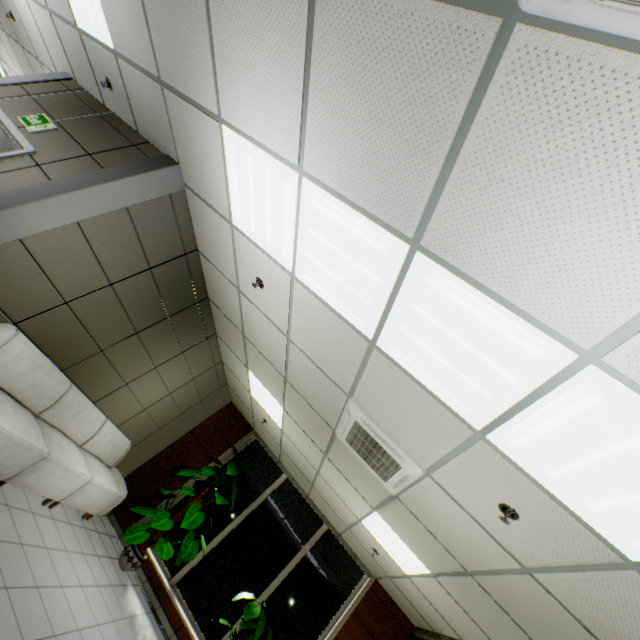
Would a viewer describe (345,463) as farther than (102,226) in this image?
Yes

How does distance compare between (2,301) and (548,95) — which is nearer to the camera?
(548,95)

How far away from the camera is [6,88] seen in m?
4.43

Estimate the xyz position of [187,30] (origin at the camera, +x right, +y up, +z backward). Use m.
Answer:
(-0.99, 2.17, -2.39)

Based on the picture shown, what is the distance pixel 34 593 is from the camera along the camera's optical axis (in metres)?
3.19

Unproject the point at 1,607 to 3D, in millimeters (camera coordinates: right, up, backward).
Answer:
(-2708, -2444, -2721)

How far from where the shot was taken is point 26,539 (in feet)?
11.8

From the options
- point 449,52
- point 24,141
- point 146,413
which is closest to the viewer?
point 449,52

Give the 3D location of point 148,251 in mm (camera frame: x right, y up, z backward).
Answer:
(-2175, 869, -4059)

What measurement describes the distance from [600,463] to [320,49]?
2634 mm

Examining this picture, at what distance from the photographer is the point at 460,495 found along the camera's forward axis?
9.14ft

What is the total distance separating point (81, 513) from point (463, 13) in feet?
25.1

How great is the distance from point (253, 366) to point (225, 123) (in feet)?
12.1

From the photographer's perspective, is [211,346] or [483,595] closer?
[483,595]

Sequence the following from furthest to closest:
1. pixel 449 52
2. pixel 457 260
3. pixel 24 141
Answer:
1. pixel 24 141
2. pixel 457 260
3. pixel 449 52

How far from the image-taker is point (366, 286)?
2.34m

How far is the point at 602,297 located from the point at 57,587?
562 centimetres

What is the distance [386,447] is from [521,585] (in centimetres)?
155

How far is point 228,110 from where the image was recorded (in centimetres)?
251

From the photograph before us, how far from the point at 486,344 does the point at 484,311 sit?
0.22 meters

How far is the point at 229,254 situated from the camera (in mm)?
3854

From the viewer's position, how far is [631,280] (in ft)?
4.01

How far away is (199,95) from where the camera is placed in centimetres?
269
